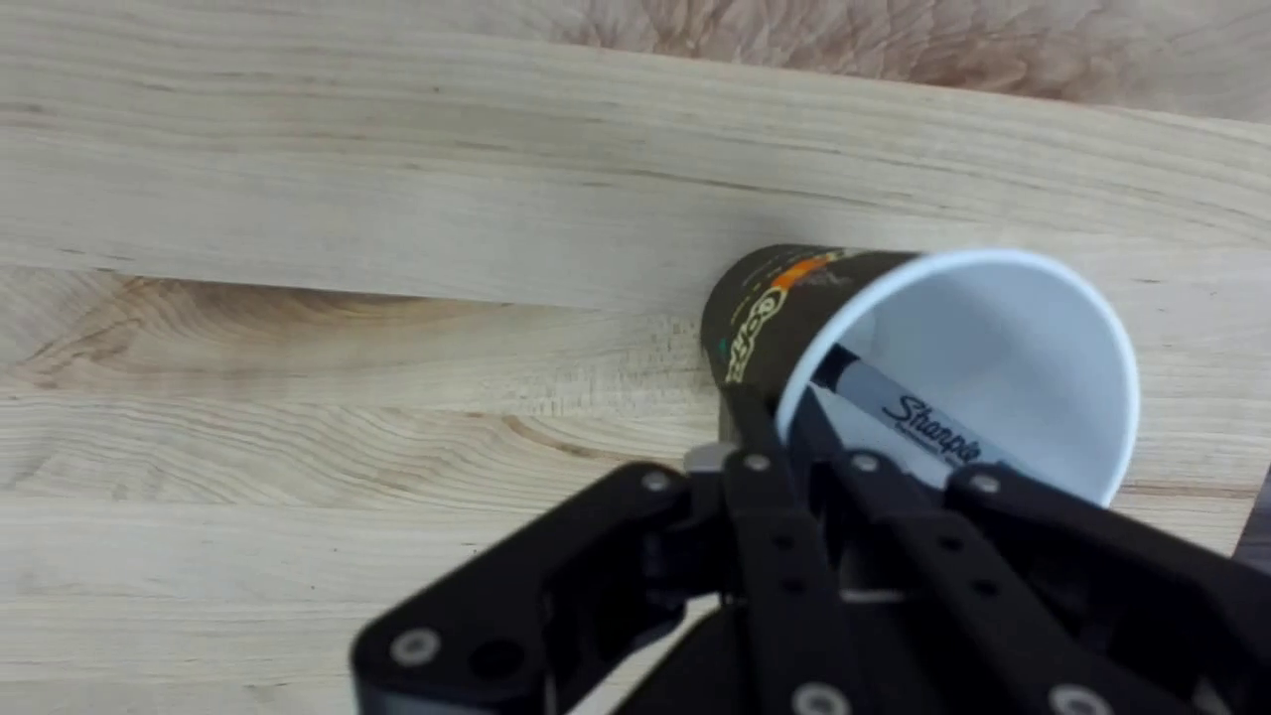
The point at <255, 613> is 0 millimetres above the table.
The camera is 247 millimetres above the table.
